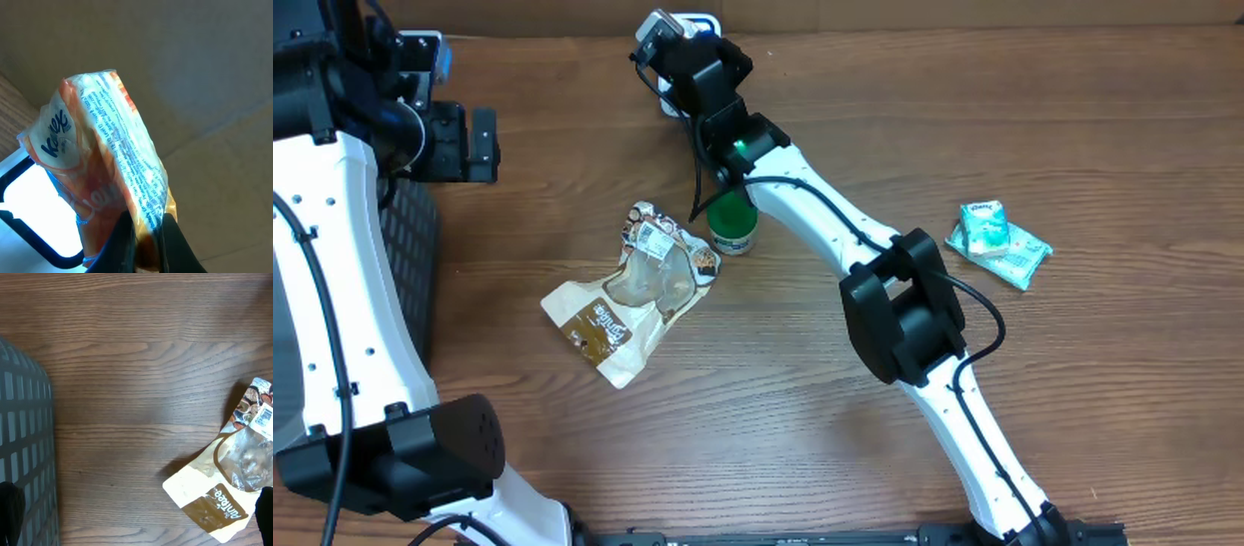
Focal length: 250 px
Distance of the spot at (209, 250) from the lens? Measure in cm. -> 28.7 cm
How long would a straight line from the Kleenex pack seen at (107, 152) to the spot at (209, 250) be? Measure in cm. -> 25.8 cm
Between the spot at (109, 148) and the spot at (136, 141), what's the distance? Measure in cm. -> 1.2 cm
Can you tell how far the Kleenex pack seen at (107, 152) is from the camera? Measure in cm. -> 8.6 cm
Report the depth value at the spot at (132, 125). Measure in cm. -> 9.5 cm
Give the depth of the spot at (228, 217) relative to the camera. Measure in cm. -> 25.0 cm
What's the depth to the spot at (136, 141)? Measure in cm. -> 9.3 cm
